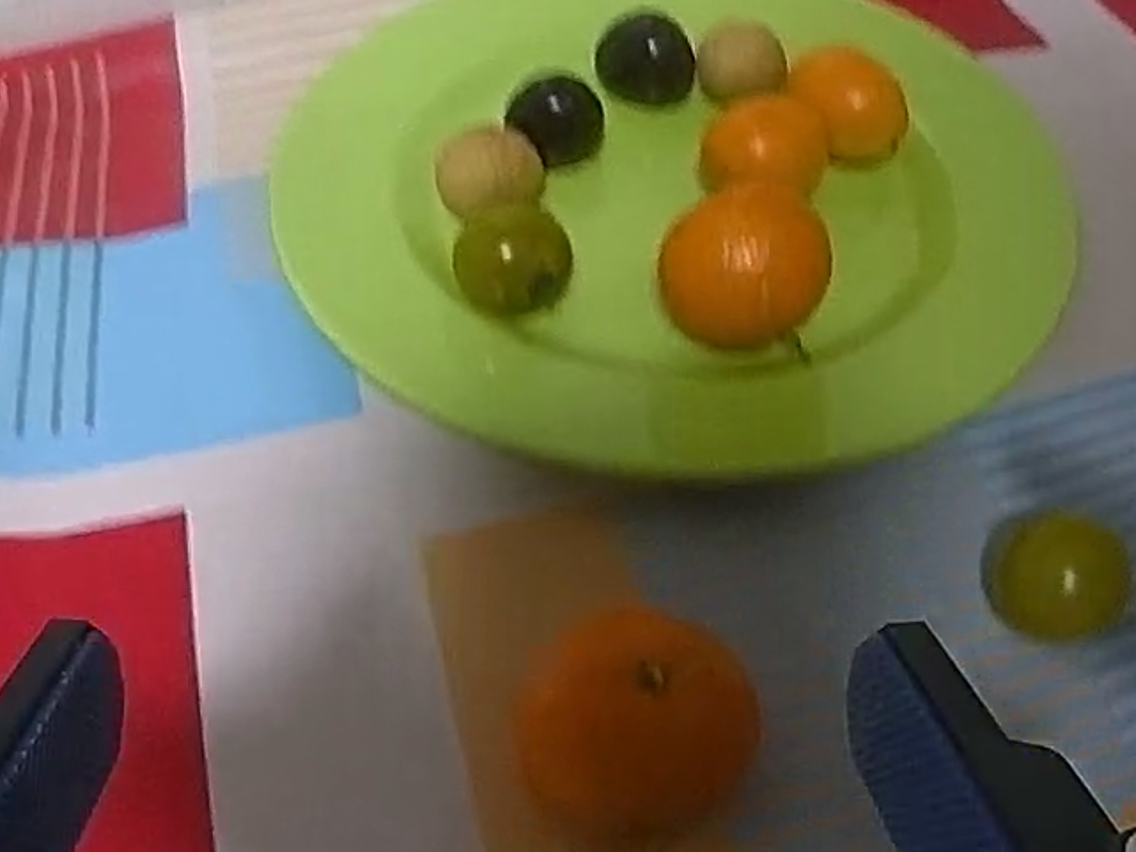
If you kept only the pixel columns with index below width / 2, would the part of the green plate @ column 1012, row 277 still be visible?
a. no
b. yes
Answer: a. no
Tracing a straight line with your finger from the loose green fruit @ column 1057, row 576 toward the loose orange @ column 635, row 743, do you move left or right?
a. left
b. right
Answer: a. left
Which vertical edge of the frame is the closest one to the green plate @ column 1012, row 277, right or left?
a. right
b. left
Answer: a. right
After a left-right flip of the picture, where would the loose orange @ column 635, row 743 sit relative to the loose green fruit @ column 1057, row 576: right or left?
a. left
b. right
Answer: b. right
